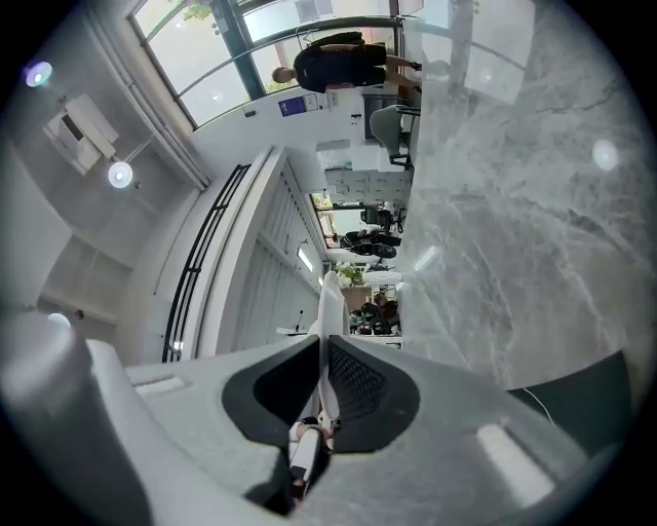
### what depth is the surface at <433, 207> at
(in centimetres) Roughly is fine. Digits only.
41

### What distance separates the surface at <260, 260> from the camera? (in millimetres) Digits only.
2683

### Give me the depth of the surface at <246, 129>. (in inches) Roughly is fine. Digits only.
94

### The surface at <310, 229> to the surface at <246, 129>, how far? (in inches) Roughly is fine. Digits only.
138

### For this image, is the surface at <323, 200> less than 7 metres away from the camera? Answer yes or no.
yes

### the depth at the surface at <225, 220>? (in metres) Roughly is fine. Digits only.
1.95

